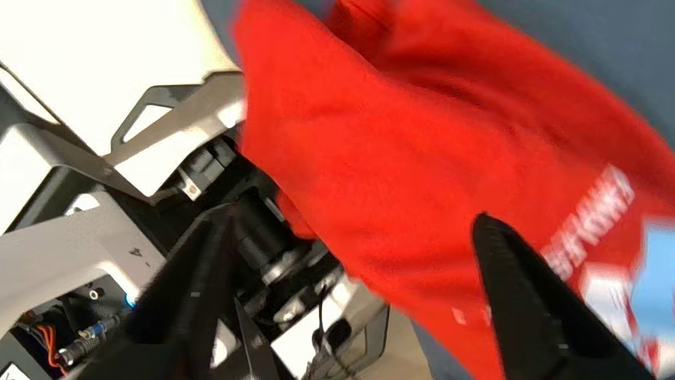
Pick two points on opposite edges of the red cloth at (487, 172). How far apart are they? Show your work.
Actual size: about 16.1 cm
Opposite edges: (383, 295), (576, 70)
Size in pixels = sqrt((576 - 383)^2 + (295 - 70)^2) = 296 px
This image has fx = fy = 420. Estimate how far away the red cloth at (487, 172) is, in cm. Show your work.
Distance = focal length * actual size / size in pixels = 420 * 16.1 / 296 = 22.8 cm
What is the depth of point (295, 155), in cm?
27.8
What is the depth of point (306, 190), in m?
0.277
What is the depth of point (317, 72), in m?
0.244
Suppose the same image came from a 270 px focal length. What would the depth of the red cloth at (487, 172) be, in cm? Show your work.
Distance = focal length * actual size / size in pixels = 270 * 16.1 / 296 = 14.7 cm
